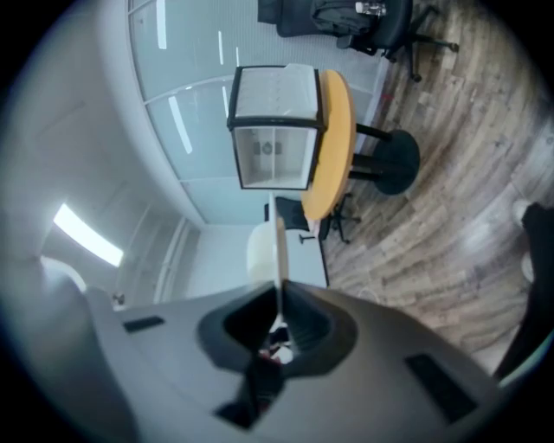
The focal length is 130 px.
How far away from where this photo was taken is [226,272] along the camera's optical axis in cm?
201.9

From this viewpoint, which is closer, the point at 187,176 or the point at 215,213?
the point at 187,176

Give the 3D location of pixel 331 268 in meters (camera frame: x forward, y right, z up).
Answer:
(2.020, 0.887, -0.830)

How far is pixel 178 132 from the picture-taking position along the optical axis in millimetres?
1027

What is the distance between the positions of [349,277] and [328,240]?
0.817 meters

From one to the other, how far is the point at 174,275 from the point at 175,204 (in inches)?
47.63

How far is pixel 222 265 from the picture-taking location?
6.839 feet

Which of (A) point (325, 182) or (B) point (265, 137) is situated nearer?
(A) point (325, 182)

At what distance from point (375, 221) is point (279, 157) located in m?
1.050

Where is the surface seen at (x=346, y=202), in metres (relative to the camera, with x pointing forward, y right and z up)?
(1.591, 0.887, 0.216)

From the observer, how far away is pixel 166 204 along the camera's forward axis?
1.889 m

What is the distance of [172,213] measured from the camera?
2077 millimetres

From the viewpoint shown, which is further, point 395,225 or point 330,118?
point 395,225

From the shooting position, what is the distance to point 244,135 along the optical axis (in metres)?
0.691

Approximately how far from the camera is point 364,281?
1166 mm

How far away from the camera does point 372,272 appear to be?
1.066 metres

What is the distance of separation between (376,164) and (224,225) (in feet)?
8.147
